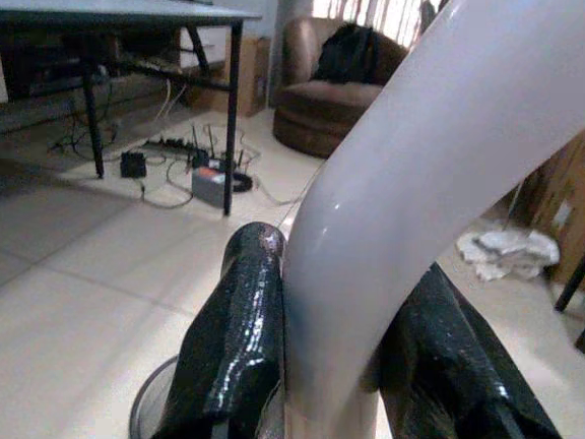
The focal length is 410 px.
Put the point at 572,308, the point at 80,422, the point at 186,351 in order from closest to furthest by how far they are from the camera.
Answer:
the point at 186,351 → the point at 80,422 → the point at 572,308

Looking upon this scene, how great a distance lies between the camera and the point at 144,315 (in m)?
0.935

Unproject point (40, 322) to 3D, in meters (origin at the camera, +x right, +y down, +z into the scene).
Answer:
(-0.544, 0.222, 0.878)

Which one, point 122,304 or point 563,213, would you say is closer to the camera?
point 122,304

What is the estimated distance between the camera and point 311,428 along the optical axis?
0.077m

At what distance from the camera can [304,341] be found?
0.068 meters

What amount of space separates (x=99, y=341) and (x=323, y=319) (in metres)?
0.926

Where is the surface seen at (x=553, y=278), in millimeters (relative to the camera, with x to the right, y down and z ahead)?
(809, 185, 1275)

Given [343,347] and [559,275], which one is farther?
[559,275]

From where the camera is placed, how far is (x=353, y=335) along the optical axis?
65 mm

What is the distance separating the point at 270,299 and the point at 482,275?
133.4 centimetres

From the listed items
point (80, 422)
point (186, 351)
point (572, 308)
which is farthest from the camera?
point (572, 308)

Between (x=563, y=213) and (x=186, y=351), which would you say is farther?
(x=563, y=213)

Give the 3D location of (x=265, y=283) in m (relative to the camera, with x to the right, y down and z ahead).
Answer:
(-0.004, 0.010, 0.067)

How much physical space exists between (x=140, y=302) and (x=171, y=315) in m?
0.085

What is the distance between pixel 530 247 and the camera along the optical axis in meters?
1.259

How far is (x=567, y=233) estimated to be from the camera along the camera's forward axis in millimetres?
1268

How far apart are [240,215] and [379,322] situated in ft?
4.401

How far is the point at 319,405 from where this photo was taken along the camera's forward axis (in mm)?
73

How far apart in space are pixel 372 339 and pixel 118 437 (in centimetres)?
80.0

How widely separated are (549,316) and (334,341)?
1302mm

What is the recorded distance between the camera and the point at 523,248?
1.258m

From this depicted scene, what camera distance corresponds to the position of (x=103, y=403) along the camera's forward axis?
75.3 cm
